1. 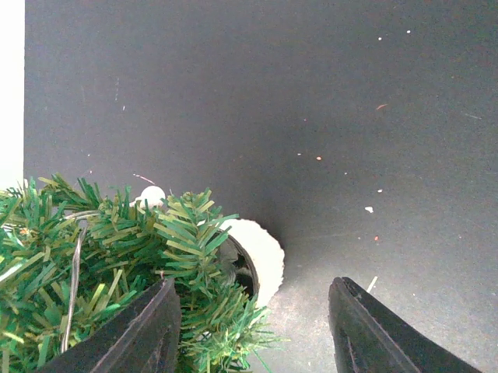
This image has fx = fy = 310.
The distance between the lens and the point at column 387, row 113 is two hundred forty-eight millimetres.
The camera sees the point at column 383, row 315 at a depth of sixty-six millimetres.
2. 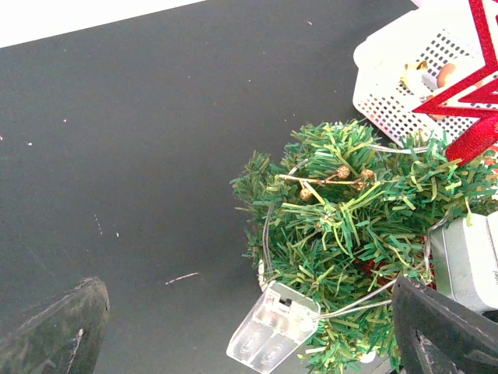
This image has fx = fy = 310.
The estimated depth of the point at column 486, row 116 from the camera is one hundred twenty-three millimetres.
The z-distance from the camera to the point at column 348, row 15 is six hundred eighty-five millimetres.
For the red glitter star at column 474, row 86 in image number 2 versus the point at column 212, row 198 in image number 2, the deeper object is the point at column 212, row 198 in image number 2.
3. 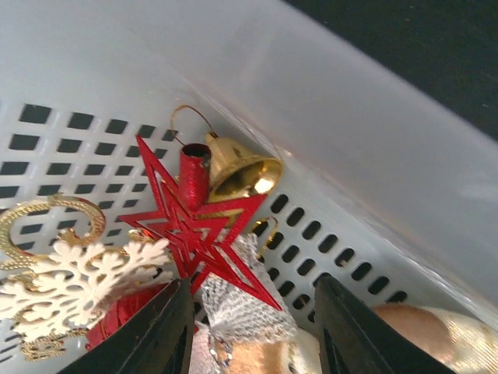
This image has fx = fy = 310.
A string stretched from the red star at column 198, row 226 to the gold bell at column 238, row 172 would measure twenty-eight millimetres.
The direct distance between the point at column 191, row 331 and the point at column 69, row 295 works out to seventy-eight millimetres.
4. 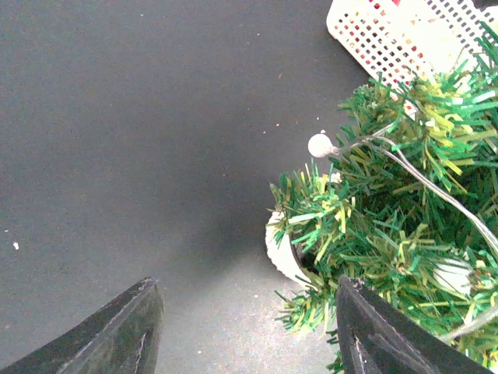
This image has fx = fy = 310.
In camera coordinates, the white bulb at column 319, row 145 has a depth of two hundred five millimetres.
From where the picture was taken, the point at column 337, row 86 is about four hundred five millimetres away.
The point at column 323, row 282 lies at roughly one hundred fifty-two millimetres from the camera.
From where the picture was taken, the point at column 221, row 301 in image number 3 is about one hundred forty-six millimetres away.
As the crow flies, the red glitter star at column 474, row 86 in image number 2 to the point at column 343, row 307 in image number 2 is one hundred twenty-six millimetres.
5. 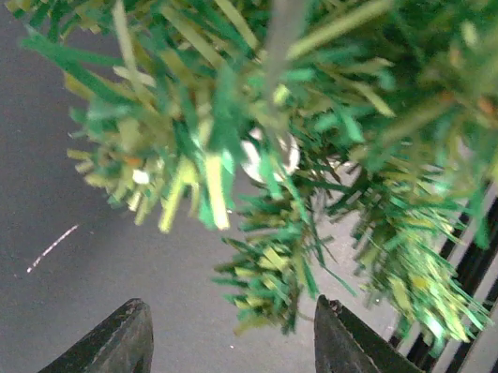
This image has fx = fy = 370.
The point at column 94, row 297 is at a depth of two hundred twenty-seven millimetres.
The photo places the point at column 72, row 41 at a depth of two hundred thirty-nine millimetres.
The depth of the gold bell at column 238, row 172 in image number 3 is one hundred twenty-nine millimetres.
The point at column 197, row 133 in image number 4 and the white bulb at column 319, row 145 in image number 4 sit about one hundred fifty-eight millimetres from each other.
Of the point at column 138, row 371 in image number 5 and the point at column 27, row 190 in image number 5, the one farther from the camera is the point at column 27, row 190 in image number 5.
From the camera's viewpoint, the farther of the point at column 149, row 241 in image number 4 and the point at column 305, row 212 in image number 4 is the point at column 149, row 241 in image number 4.
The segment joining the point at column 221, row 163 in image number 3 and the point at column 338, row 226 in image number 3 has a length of fifty-nine millimetres.
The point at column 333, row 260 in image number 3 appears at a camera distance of one hundred forty-one millimetres.
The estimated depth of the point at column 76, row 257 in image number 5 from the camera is two hundred twenty-eight millimetres.
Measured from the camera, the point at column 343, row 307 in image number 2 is one hundred seventy-three millimetres away.
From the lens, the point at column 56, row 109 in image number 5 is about two hundred thirty-four millimetres away.
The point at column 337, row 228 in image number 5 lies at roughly two hundred fifty-seven millimetres from the camera.
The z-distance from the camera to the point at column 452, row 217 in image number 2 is one hundred forty-two millimetres.
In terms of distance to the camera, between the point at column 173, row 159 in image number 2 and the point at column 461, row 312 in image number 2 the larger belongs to the point at column 173, row 159 in image number 2.
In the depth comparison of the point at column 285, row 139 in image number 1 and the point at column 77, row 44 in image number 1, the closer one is the point at column 285, row 139 in image number 1.
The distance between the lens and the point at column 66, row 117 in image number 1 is four hundred seventy-seven millimetres.
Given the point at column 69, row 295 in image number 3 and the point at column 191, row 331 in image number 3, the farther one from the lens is the point at column 69, row 295 in image number 3.
